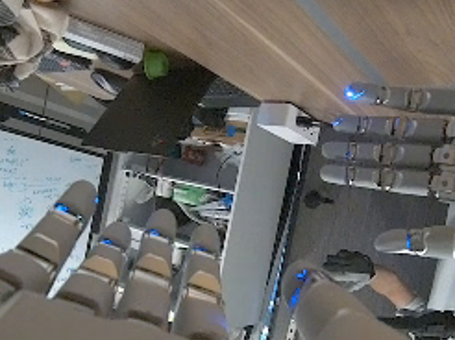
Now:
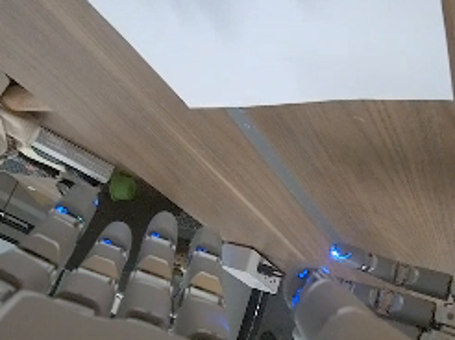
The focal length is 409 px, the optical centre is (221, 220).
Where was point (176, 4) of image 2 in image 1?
out of view
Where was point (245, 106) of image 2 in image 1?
out of view
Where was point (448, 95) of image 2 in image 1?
out of view
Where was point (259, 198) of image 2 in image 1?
[292, 45]
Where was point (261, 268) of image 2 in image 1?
[300, 121]
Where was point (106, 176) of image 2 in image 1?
[138, 55]
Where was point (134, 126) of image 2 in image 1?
out of view
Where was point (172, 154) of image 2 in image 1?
[202, 14]
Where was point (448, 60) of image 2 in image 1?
out of view
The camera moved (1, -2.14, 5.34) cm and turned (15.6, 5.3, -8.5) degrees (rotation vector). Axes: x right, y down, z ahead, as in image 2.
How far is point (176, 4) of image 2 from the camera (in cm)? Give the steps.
In image 1: out of view, so can't triangulate
Depth ≈ 25.8 cm
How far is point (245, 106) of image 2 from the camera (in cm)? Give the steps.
In image 1: out of view, so can't triangulate
Depth ≈ 33.9 cm
